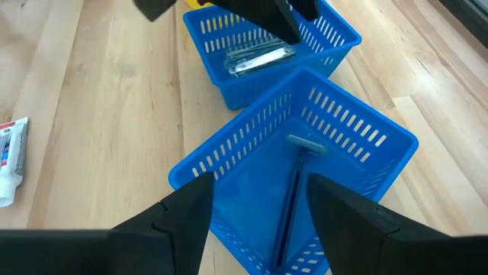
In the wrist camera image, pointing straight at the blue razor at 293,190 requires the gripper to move down.
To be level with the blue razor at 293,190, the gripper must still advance 89mm.
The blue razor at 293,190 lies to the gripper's right.
